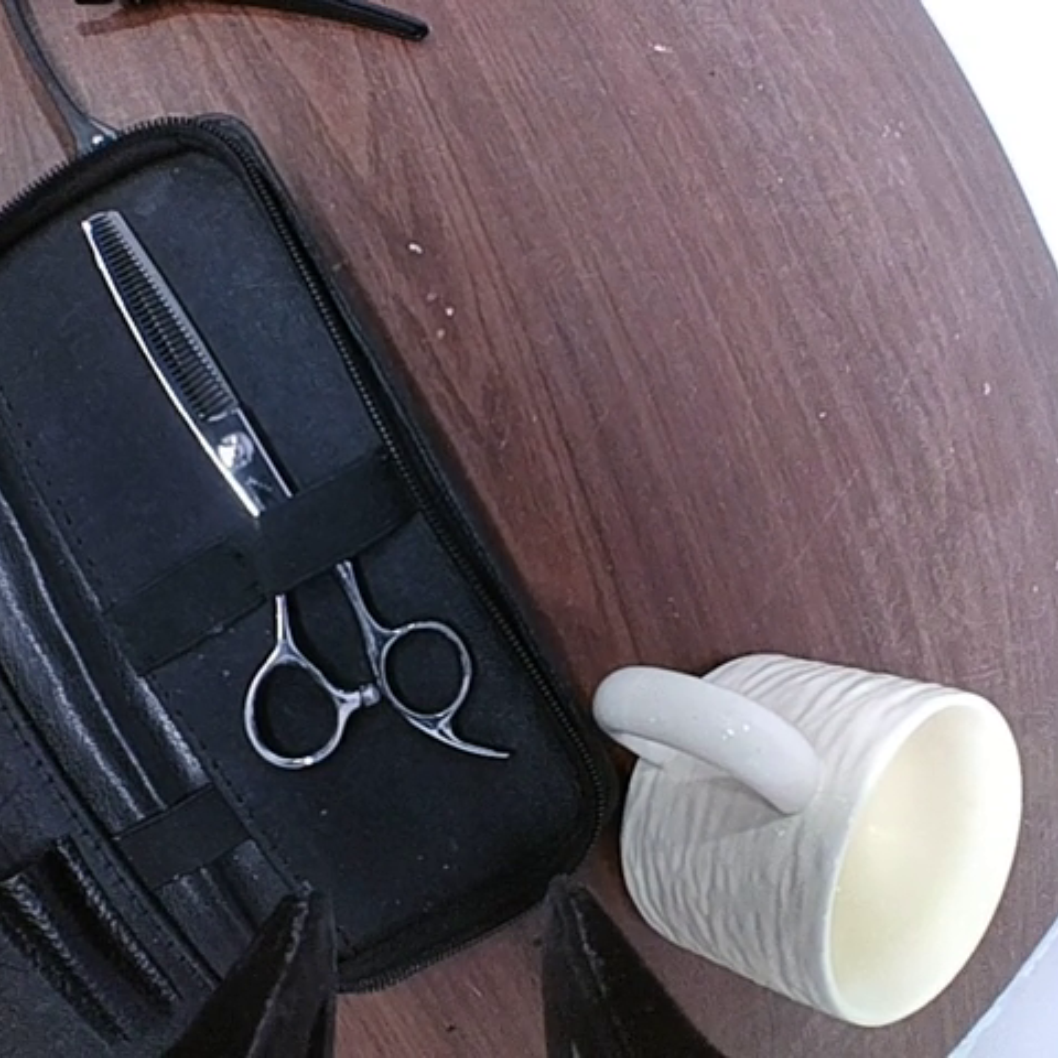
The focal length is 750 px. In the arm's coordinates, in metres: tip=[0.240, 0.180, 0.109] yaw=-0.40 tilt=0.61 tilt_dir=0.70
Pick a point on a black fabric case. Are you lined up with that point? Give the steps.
Black fabric case: pixel (7, 827)
Where the gripper would land if it went straight down: (331, 793)
Error right in the image ≈ -0.080 m
Error up in the image ≈ -0.008 m
Image right, in the arm's axes = (cos(yaw), sin(yaw)) = (cos(-0.40), sin(-0.40)) = (0.921, -0.389)
Image up, in the arm's axes = (-sin(yaw), cos(yaw)) = (0.389, 0.921)
Move = error right * image right + error up * image up = -0.080 * (0.921, -0.389) + (-0.008) * (0.389, 0.921) = (-0.077, 0.024) m
New position = tip + move = (0.240, 0.180) + (-0.077, 0.024) = (0.163, 0.204) m
Distance to move = sqrt((-0.077)^2 + 0.024^2) = 0.081 m
Lined up (within 0.02 m)? 0.081 >= 0.02, so no
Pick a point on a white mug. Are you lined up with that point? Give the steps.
White mug: pixel (821, 816)
Where the gripper would land if it went straight down: (331, 793)
Error right in the image ≈ 0.098 m
Error up in the image ≈ -0.005 m
Image right, in the arm's axes = (cos(yaw), sin(yaw)) = (cos(-0.40), sin(-0.40)) = (0.921, -0.389)
Image up, in the arm's axes = (-sin(yaw), cos(yaw)) = (0.389, 0.921)
Move = error right * image right + error up * image up = 0.098 * (0.921, -0.389) + (-0.005) * (0.389, 0.921) = (0.088, -0.043) m
New position = tip + move = (0.240, 0.180) + (0.088, -0.043) = (0.328, 0.137) m
Distance to move = sqrt(0.088^2 + (-0.043)^2) = 0.098 m
Lined up (within 0.02 m)? 0.098 >= 0.02, so no
